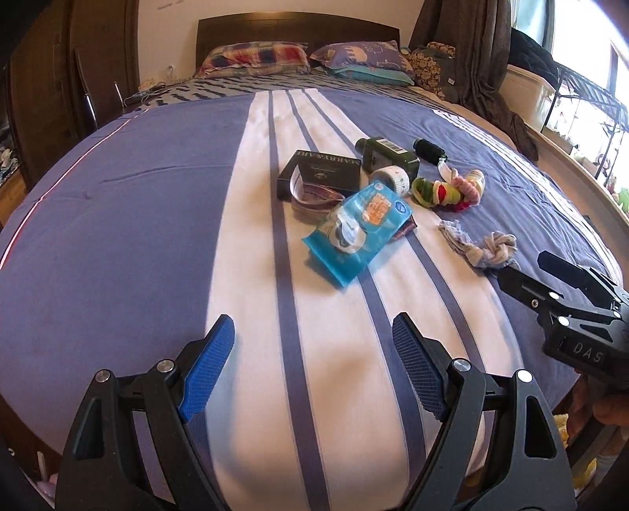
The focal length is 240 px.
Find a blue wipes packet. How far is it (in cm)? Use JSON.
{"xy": [357, 229], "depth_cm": 15.7}
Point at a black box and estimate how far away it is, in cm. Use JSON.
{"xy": [337, 173], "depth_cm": 21.2}
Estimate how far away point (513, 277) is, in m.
0.121
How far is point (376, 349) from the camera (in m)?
0.122
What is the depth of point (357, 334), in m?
0.128
